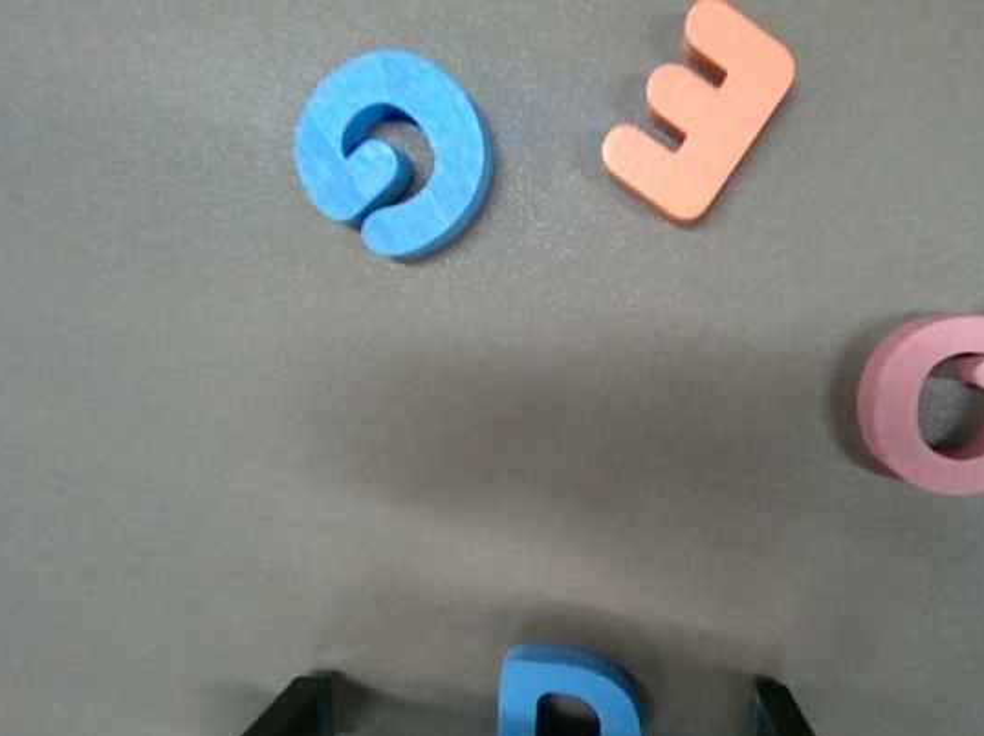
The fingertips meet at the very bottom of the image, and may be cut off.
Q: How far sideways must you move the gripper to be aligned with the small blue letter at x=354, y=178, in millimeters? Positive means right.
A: -29
